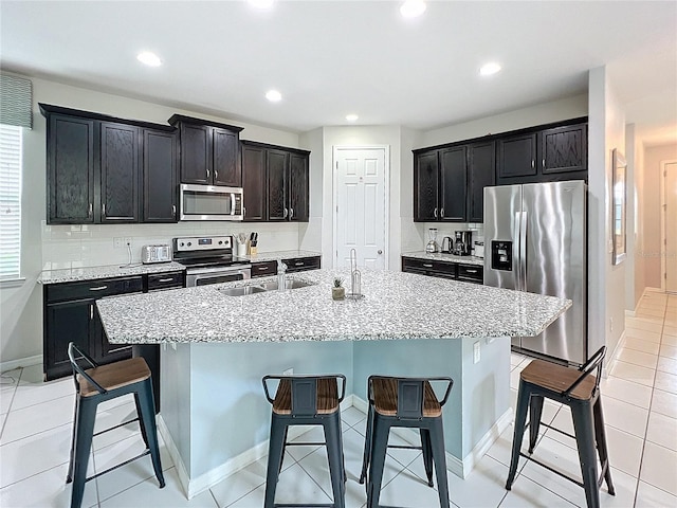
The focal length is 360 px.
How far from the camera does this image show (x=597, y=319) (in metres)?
3.31

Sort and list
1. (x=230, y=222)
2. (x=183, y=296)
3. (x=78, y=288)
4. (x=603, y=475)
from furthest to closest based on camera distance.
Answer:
1. (x=230, y=222)
2. (x=78, y=288)
3. (x=183, y=296)
4. (x=603, y=475)

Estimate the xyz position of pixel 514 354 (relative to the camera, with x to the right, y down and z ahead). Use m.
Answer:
(1.88, 1.07, 3.86)

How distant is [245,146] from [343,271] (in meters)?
2.41

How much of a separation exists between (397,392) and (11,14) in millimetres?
3377

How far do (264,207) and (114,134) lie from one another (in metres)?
1.90

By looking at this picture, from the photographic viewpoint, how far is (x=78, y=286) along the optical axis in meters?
3.27

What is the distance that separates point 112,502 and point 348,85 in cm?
366

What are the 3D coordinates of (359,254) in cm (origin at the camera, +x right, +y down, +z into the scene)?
(30, 1, 519)

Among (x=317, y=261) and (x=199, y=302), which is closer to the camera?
(x=199, y=302)

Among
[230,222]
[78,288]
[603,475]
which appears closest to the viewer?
[603,475]

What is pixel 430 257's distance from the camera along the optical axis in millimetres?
4738

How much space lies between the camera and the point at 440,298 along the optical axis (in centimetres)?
222

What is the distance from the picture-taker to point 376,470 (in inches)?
63.6

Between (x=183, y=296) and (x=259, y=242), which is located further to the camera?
(x=259, y=242)

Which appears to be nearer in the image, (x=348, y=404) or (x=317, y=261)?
(x=348, y=404)

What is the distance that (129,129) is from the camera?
3.73 meters

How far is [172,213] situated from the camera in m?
4.09

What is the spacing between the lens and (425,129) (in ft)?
17.6

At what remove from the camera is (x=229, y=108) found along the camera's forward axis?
438cm

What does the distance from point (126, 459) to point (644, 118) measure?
6.62 metres

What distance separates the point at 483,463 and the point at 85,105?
4674mm

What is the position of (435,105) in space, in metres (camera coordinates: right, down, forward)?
(1.14, -1.75, 4.26)
